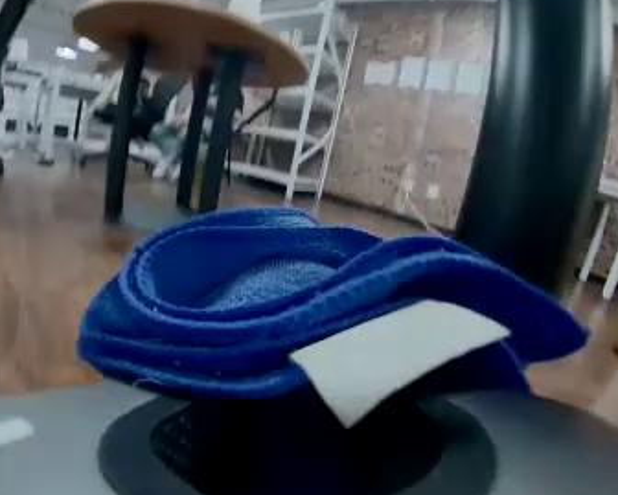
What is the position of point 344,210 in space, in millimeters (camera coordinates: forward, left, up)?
(2204, -289, 294)

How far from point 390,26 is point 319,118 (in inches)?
43.97

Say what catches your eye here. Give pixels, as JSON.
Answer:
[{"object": "pole", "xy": [539, 83]}, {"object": "folded cloth", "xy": [271, 295]}]

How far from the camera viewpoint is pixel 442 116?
1.966m

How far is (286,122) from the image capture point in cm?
261.6

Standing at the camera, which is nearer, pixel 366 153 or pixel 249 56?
pixel 249 56

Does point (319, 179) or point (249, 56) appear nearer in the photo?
point (249, 56)

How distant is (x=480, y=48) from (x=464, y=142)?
819 mm

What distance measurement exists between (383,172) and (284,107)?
122.8cm

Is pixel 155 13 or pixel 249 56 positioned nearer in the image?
pixel 155 13

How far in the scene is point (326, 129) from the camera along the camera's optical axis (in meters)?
2.486

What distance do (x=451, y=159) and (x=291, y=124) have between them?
153.7cm

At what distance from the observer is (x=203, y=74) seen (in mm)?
1023

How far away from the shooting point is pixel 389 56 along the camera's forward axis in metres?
2.097

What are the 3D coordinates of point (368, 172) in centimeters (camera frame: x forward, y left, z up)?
(235.8, -53.0, 66.1)

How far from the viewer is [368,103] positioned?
2263 millimetres

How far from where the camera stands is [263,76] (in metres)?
0.966

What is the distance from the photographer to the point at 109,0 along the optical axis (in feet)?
1.406
